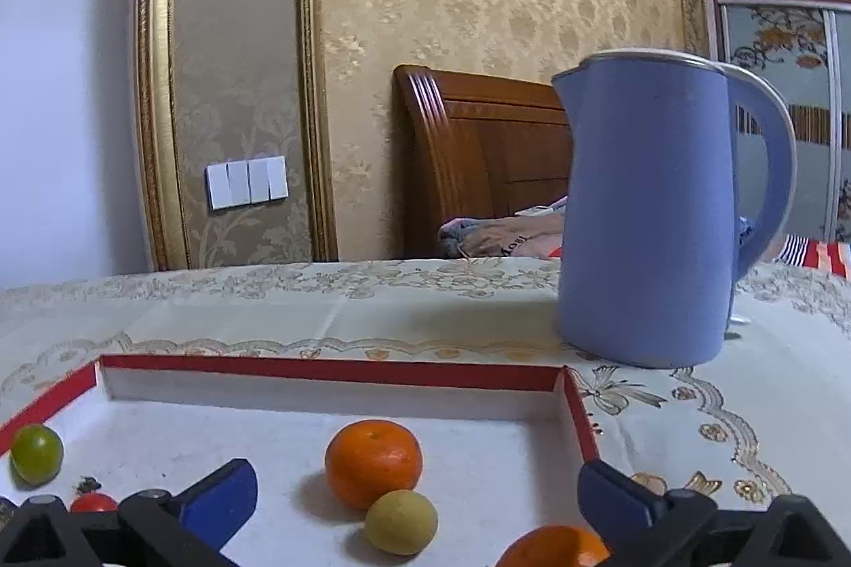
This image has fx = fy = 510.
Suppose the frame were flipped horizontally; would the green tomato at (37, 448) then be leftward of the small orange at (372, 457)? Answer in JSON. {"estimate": "no"}
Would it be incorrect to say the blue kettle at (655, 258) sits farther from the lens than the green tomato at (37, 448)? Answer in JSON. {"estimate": "no"}
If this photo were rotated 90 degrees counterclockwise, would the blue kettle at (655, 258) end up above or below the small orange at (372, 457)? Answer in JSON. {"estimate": "above"}
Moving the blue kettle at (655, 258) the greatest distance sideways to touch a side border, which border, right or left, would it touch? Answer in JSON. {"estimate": "left"}
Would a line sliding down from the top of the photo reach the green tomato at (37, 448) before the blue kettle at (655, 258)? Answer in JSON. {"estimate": "no"}
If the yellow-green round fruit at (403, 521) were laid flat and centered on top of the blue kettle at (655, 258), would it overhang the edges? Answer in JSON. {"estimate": "no"}
